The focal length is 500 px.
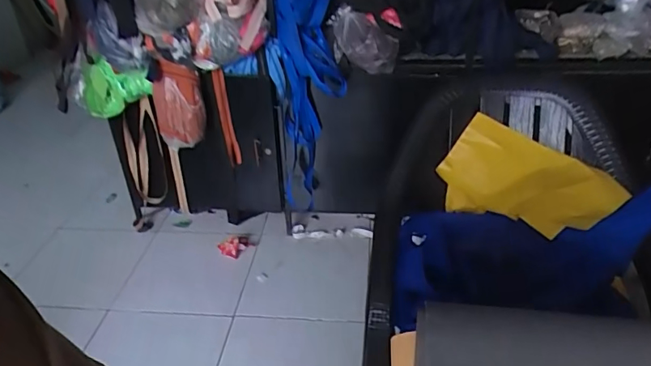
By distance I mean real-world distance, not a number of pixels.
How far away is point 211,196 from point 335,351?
68.0 cm

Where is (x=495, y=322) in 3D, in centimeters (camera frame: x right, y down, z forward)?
(15.6, 12.8, 45.8)

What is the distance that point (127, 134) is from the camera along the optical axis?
168.6cm

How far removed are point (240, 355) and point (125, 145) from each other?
810 millimetres

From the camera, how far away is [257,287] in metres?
1.640

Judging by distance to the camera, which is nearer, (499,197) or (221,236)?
(499,197)

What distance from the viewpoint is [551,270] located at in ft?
3.313

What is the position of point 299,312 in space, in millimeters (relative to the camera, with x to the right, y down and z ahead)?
(-82, 403, 1548)

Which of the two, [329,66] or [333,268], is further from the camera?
[333,268]

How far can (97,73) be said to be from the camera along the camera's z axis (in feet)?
4.955

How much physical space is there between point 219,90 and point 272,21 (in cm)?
25.7

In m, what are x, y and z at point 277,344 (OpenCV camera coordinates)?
(-0.148, 0.495, 1.527)

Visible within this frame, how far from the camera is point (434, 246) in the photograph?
3.660 feet

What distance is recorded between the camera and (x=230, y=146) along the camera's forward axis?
5.347 feet

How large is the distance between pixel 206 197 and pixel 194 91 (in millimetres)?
433

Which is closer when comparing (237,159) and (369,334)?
(369,334)

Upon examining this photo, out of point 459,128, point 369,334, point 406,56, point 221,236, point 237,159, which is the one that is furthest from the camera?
point 221,236

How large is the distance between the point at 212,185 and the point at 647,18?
1.408m

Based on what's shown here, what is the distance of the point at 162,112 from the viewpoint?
4.988 ft

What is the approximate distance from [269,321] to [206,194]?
1.670 feet

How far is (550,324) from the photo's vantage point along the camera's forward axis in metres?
0.449

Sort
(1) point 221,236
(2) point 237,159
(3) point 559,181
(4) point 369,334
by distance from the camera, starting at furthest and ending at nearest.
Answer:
(1) point 221,236, (2) point 237,159, (3) point 559,181, (4) point 369,334

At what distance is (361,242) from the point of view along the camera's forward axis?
1.847 meters
